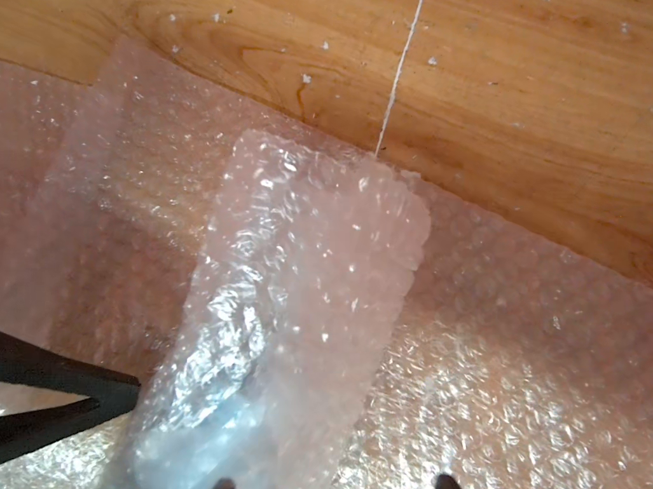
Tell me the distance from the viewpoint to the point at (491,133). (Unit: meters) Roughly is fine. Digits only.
0.20
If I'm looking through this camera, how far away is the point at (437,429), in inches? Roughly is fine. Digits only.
7
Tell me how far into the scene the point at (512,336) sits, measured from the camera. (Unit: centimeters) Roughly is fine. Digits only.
18
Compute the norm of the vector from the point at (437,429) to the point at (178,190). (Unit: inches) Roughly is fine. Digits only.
7
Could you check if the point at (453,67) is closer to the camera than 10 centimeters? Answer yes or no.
No.
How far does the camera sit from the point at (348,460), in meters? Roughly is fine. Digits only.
0.19
